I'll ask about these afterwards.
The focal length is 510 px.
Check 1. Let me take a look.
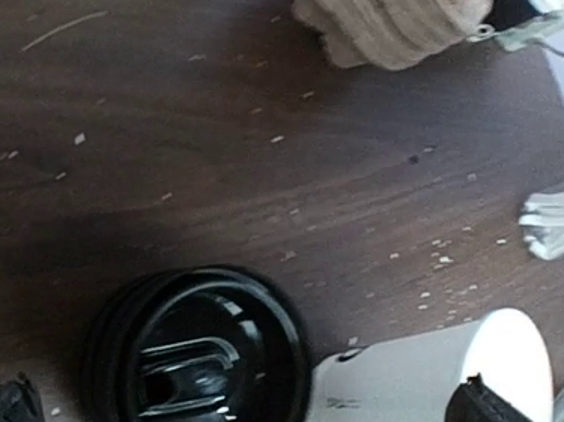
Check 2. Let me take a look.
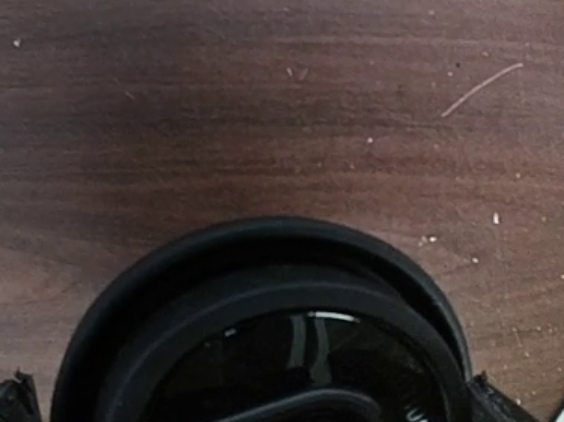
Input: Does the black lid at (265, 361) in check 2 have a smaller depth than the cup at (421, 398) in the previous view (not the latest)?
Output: Yes
